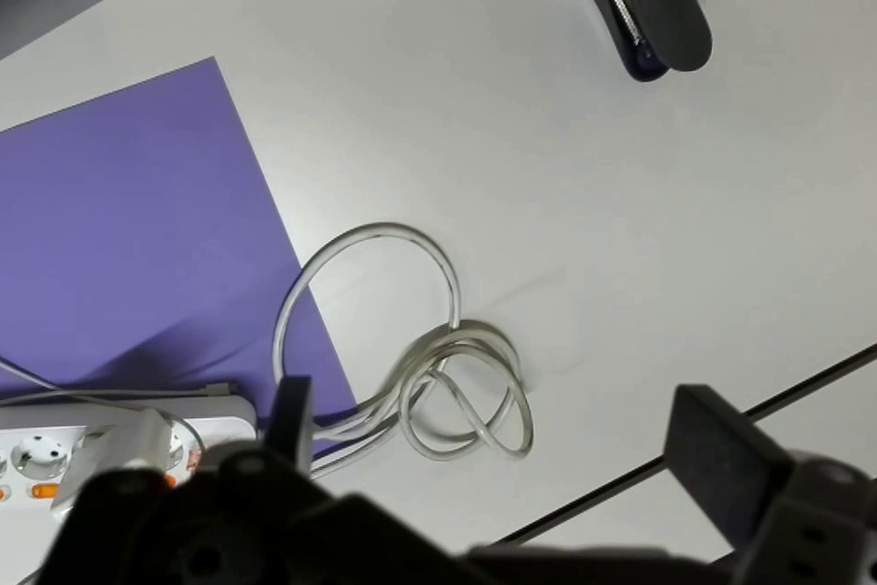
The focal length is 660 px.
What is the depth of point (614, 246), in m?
0.551
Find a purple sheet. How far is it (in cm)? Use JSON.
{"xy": [95, 235], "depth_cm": 47.6}
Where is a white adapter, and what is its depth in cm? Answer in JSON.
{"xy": [116, 453], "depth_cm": 44.7}
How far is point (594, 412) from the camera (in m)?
0.617
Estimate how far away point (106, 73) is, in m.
0.436
